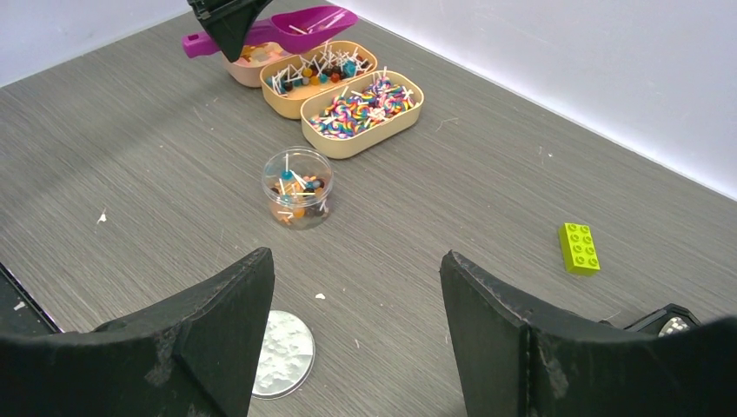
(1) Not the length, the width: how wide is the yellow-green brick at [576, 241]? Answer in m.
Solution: Something like 0.037 m.
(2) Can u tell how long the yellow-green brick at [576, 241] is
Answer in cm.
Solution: 6.6 cm, roughly.
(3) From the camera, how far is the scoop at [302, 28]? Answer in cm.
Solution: About 49.7 cm from the camera.
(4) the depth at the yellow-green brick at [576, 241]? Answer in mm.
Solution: Approximately 463 mm.
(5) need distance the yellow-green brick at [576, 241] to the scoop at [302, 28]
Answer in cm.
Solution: Estimated: 44.6 cm.
